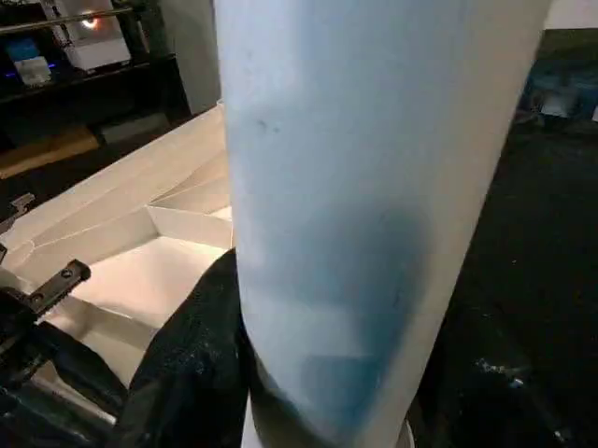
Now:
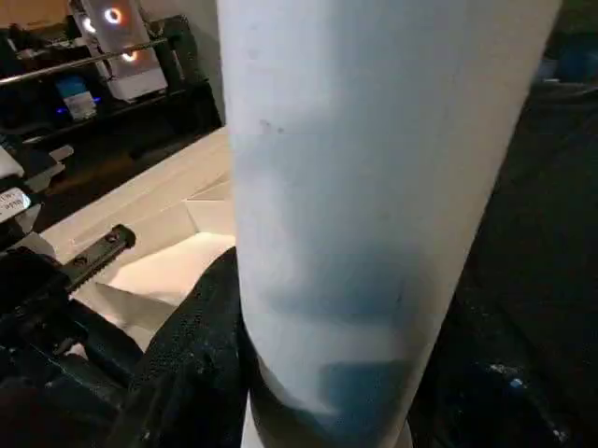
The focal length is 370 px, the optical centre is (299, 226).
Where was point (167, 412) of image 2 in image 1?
on the gripper
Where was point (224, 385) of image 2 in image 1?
on the gripper
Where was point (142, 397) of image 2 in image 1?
on the gripper
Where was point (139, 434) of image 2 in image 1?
on the gripper
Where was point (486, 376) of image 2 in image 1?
on the gripper
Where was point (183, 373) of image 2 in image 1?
on the gripper
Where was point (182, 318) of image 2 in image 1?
on the gripper
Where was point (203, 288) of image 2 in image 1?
on the gripper
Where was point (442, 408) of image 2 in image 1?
on the gripper
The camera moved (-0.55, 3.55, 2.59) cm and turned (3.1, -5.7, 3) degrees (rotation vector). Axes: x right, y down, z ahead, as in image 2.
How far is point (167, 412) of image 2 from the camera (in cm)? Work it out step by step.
Match in image 1: it moves with the camera, so can't triangulate
Estimated depth ≈ 5.6 cm
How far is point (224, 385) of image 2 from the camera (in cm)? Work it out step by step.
Match in image 1: it moves with the camera, so can't triangulate
Estimated depth ≈ 6.7 cm
